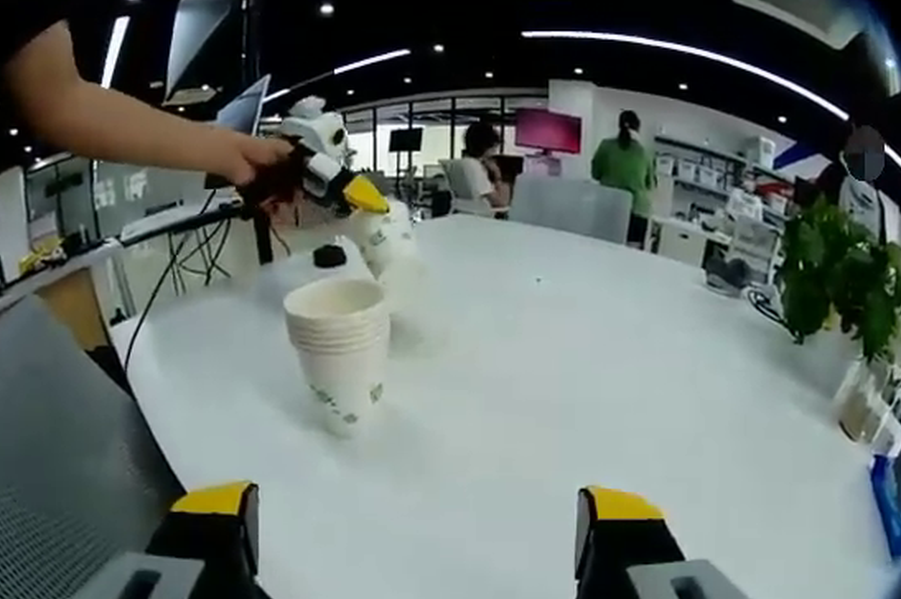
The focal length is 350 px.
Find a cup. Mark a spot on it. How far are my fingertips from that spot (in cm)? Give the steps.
Where the fingertips would meet: at (444, 464), depth ≈ 12.8 cm
Cup: at (338, 323), depth ≈ 20.7 cm
Ahead = object depth - fingertip depth = 20.7 - 12.8 = 7.9 cm
Right of the fingertips ≈ -5.8 cm
Down from the fingertips ≈ -5.5 cm
Total distance = sqrt(ahead^2 + right^2 + down^2) = sqrt(7.9^2 + (-5.8)^2 + (-5.5)^2) = 11.2 cm
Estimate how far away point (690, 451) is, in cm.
22.3
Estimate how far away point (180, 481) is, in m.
0.20
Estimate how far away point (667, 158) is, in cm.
329.3
